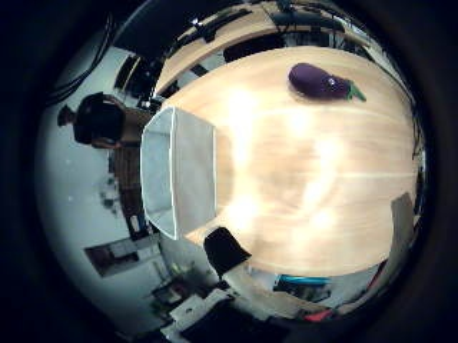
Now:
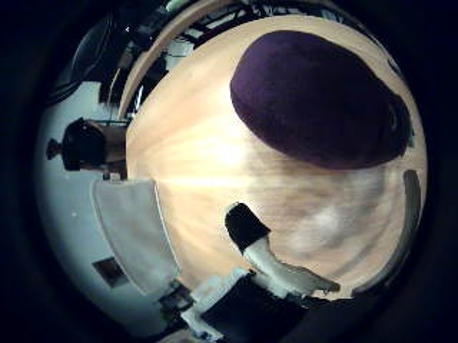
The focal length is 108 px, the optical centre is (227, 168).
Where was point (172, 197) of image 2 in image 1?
[234, 130]
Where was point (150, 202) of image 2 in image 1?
[210, 137]
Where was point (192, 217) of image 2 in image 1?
[253, 137]
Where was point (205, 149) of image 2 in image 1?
[267, 99]
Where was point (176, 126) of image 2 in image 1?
[244, 90]
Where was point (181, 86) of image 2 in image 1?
[246, 72]
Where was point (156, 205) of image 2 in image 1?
[213, 141]
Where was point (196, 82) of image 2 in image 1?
[258, 71]
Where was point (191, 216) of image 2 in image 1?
[252, 136]
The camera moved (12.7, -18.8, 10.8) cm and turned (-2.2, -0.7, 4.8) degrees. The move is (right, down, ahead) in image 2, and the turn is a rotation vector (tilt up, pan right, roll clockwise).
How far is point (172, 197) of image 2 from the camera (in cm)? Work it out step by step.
In image 1: (234, 130)
Lens distortion: too large to triangulate
Estimated depth ≈ 20.2 cm
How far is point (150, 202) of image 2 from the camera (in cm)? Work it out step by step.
In image 1: (210, 137)
Lens distortion: too large to triangulate
Estimated depth ≈ 22.1 cm
